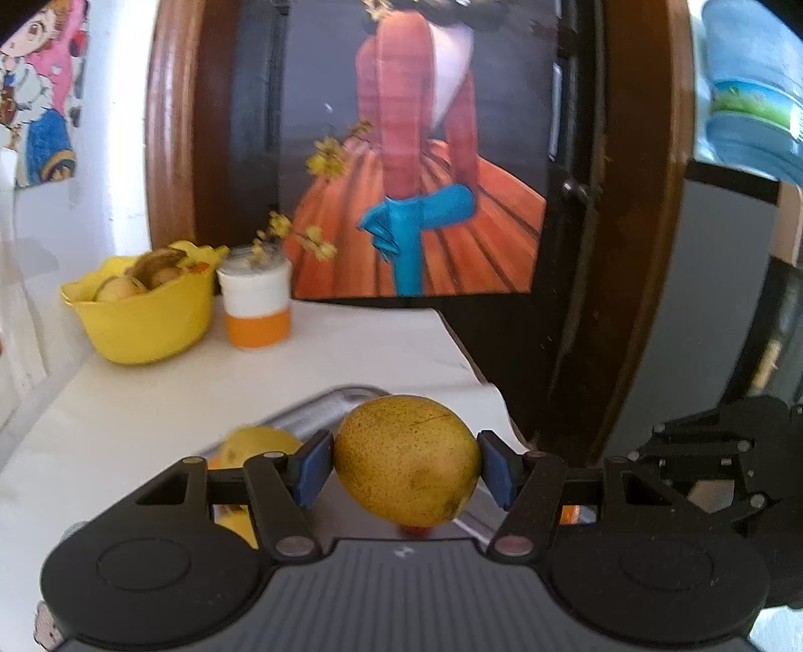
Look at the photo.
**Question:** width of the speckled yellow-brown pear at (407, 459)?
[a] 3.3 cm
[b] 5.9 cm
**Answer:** b

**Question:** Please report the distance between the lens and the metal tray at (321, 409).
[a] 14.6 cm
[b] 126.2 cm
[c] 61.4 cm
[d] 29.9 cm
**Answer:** d

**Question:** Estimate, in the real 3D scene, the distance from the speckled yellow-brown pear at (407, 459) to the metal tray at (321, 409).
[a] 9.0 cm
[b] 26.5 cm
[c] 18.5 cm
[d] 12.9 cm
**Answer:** c

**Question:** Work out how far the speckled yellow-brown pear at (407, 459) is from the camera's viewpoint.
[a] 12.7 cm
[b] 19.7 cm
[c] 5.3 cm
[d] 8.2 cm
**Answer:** a

